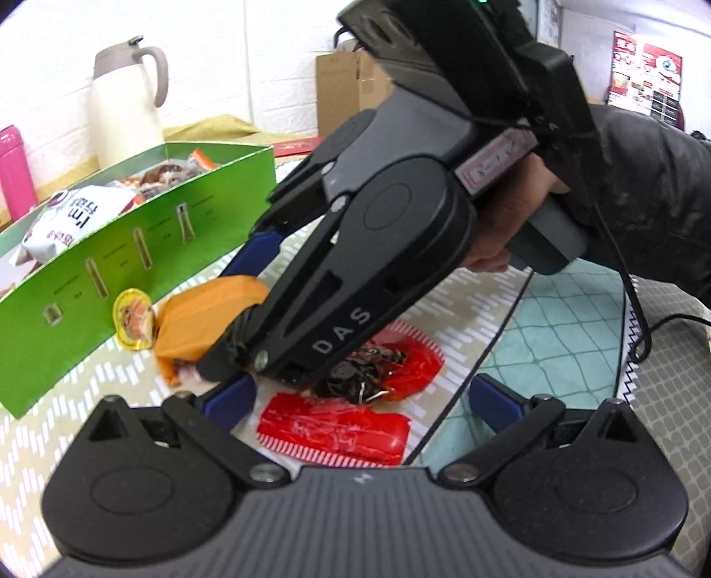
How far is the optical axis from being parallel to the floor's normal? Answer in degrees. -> 51°
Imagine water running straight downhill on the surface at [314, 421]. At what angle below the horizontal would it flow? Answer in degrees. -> 10°
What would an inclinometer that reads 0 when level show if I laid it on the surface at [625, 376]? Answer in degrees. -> 0°
